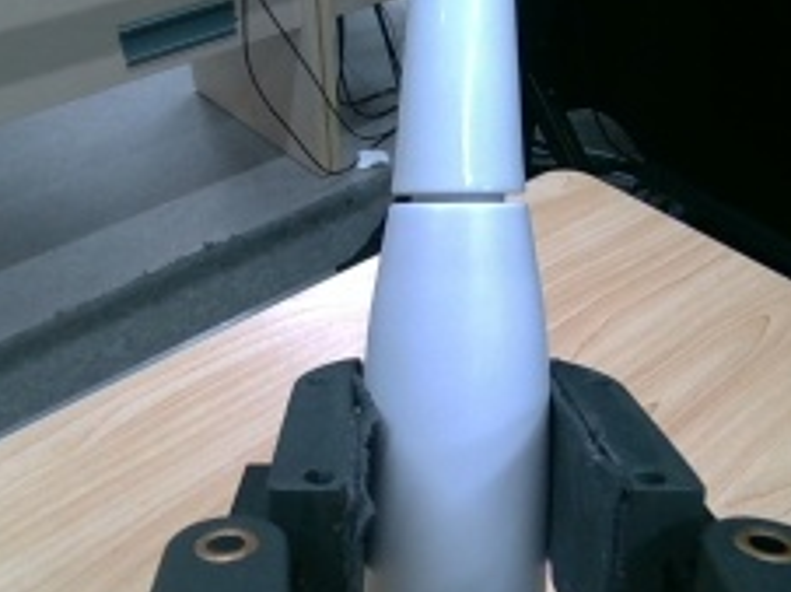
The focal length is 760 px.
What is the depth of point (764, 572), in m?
0.066
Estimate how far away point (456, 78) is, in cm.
8.8
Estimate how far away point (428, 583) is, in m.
0.093
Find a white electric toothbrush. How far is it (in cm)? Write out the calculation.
Location: (460, 348)
Opposite edges: (368, 381), (547, 382)
Span in the image = √((547 − 368)² + (382 − 381)²) = 179 px
Actual span ≈ 2.2 cm
Distance from the camera = focal length × actual span / span in the image = 760 × 2.2 / 179 = 9.3 cm
